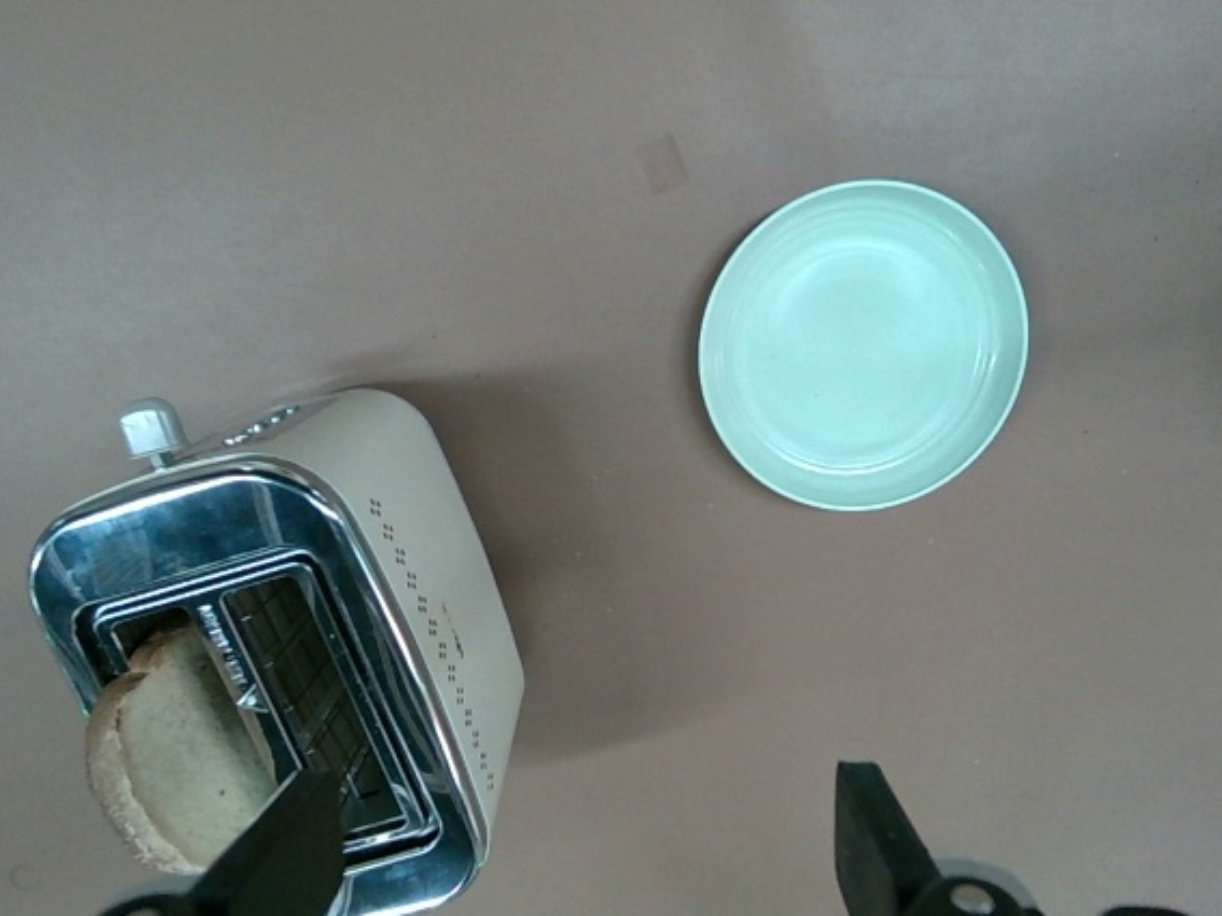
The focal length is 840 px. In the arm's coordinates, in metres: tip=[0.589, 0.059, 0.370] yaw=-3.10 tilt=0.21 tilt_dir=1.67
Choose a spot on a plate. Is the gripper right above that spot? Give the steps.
Plate: at (863, 345)
Going straight down, the gripper lands at: (622, 392)
Error right in the picture ≈ 0.149 m
Error up in the picture ≈ 0.027 m
Picture right, in the arm's axes = (cos(yaw), sin(yaw)) = (cos(-3.10), sin(-3.10)) = (-0.999, -0.042)
Picture up, in the arm's axes = (-sin(yaw), cos(yaw)) = (0.042, -0.999)
Move = error right · picture right + error up · picture up = 0.149 · (-0.999, -0.042) + 0.027 · (0.042, -0.999) = (-0.148, -0.033) m
Goal = tip + move = (0.589, 0.059) + (-0.148, -0.033) = (0.441, 0.026) m
Length of the move = √((-0.148)² + (-0.033)²) = 0.152 m
Lined up (within 0.02 m)? 0.152 ≥ 0.02, so no
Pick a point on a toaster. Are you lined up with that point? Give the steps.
Toaster: at (311, 535)
Going straight down, the gripper lands at: (622, 392)
Error right in the picture ≈ -0.130 m
Error up in the picture ≈ -0.021 m
Picture right, in the arm's axes = (cos(yaw), sin(yaw)) = (cos(-3.10), sin(-3.10)) = (-0.999, -0.042)
Picture up, in the arm's axes = (-sin(yaw), cos(yaw)) = (0.042, -0.999)
Move = error right · picture right + error up · picture up = -0.130 · (-0.999, -0.042) + (-0.021) · (0.042, -0.999) = (0.129, 0.026) m
Goal = tip + move = (0.589, 0.059) + (0.129, 0.026) = (0.718, 0.085) m
Length of the move = √(0.129² + 0.026²) = 0.132 m
Lined up (within 0.02 m)? 0.132 ≥ 0.02, so no
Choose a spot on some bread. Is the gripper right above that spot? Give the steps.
Bread: at (182, 781)
Going straight down, the gripper lands at: (622, 392)
Error right in the picture ≈ -0.191 m
Error up in the picture ≈ -0.124 m
Picture right, in the arm's axes = (cos(yaw), sin(yaw)) = (cos(-3.10), sin(-3.10)) = (-0.999, -0.042)
Picture up, in the arm's axes = (-sin(yaw), cos(yaw)) = (0.042, -0.999)
Move = error right · picture right + error up · picture up = -0.191 · (-0.999, -0.042) + (-0.124) · (0.042, -0.999) = (0.186, 0.132) m
Goal = tip + move = (0.589, 0.059) + (0.186, 0.132) = (0.775, 0.191) m
Length of the move = √(0.186² + 0.132²) = 0.228 m
Lined up (within 0.02 m)? 0.228 ≥ 0.02, so no
